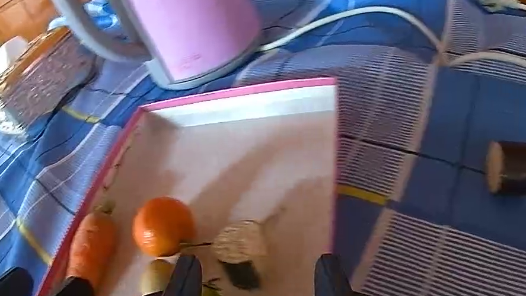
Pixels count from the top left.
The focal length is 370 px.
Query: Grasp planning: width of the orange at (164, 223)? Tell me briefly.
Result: Approximately 39 mm.
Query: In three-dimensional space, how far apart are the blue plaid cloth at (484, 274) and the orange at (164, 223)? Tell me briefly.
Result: About 189 mm, straight-line.
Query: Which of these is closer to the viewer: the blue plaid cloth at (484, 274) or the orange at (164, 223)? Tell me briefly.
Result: Should be the blue plaid cloth.
